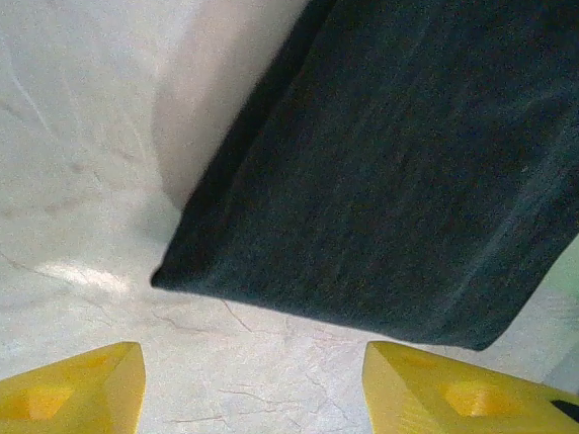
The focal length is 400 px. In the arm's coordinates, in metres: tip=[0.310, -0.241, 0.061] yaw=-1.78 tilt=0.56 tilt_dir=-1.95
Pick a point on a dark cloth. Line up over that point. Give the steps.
Dark cloth: at (390, 190)
Going straight down, the gripper lands at: (189, 277)
Error right in the image ~ 0.081 m
Error up in the image ~ 0.008 m
Image right, in the arm's axes = (cos(yaw), sin(yaw)) = (cos(-1.78), sin(-1.78)) = (-0.208, -0.978)
Image up, in the arm's axes = (-sin(yaw), cos(yaw)) = (0.978, -0.208)
Move = error right * image right + error up * image up = 0.081 * (-0.208, -0.978) + 0.008 * (0.978, -0.208) = (-0.009, -0.081) m
New position = tip + move = (0.310, -0.241) + (-0.009, -0.081) = (0.301, -0.322) m
Length of the move = sqrt((-0.009)**2 + (-0.081)**2) = 0.081 m
Already lined up (within 0.02 m)? 0.081 >= 0.02, so no
